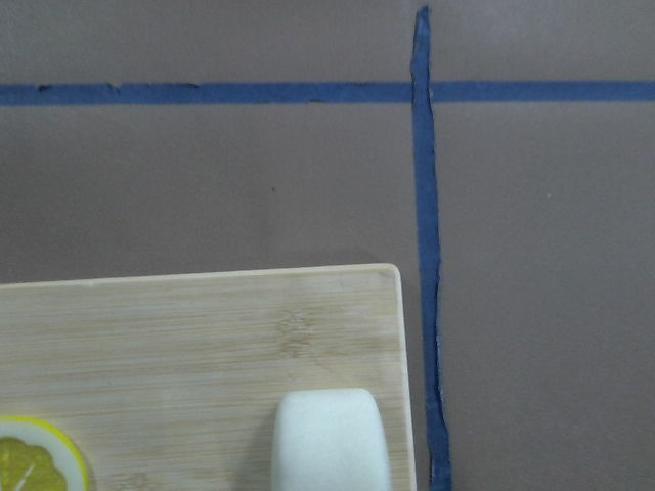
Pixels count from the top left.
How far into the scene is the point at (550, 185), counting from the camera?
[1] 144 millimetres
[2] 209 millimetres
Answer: 2
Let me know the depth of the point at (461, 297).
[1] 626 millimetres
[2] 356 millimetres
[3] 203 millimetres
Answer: 3
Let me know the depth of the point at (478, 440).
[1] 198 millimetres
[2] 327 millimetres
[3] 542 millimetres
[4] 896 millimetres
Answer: 1
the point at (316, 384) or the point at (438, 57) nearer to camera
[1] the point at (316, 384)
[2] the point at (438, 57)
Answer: 1
